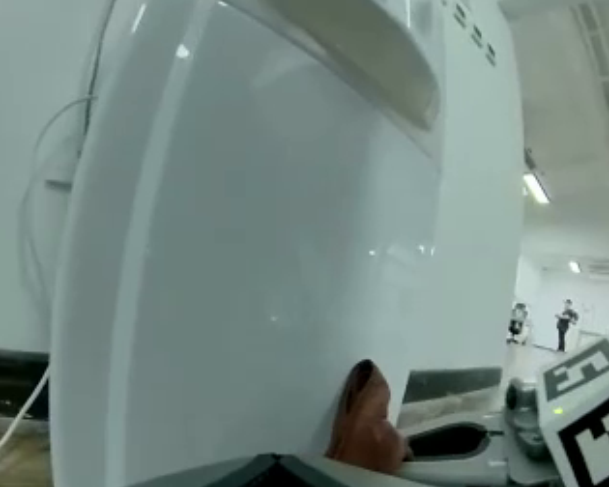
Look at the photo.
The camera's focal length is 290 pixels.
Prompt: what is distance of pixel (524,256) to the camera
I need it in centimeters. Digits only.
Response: 561.8

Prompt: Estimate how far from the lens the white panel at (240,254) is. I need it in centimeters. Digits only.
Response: 15.4

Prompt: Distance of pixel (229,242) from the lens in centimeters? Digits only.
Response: 15.0

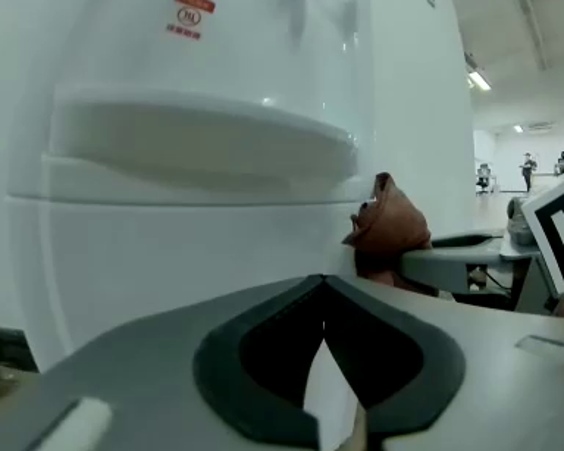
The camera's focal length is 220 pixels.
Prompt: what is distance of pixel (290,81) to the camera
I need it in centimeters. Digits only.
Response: 17.4

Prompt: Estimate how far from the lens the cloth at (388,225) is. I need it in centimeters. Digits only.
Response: 17.1

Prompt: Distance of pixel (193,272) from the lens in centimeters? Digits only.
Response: 13.9

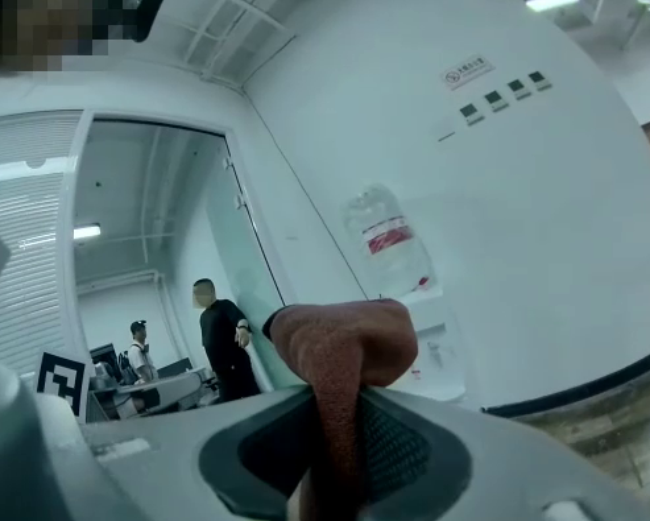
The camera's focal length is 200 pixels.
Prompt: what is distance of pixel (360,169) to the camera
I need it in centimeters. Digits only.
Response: 98.3

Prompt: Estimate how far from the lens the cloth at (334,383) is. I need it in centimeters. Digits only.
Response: 8.7

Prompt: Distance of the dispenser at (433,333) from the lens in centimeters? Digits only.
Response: 59.1

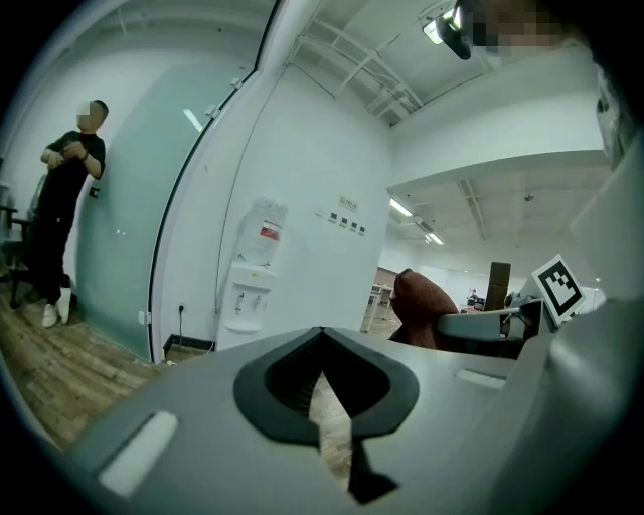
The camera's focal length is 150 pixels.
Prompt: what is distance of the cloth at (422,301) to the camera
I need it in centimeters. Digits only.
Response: 15.3

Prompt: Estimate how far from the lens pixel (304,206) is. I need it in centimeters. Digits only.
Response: 128.1

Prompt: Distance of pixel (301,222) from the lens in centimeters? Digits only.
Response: 128.4

